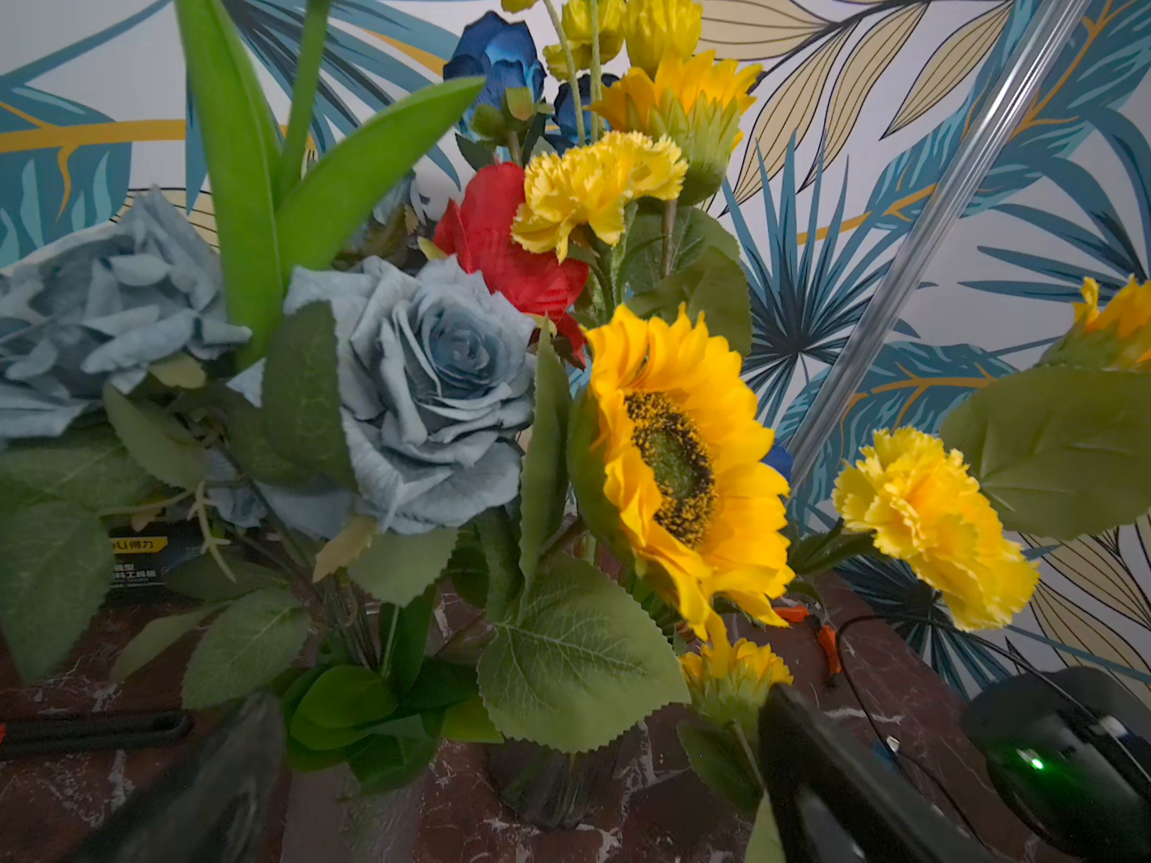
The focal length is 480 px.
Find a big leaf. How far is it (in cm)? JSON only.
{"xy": [1079, 444], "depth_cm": 19.6}
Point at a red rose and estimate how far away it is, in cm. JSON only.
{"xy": [542, 285], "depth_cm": 21.2}
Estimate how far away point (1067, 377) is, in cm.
19.2
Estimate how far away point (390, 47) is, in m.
0.427
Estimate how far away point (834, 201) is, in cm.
65.5
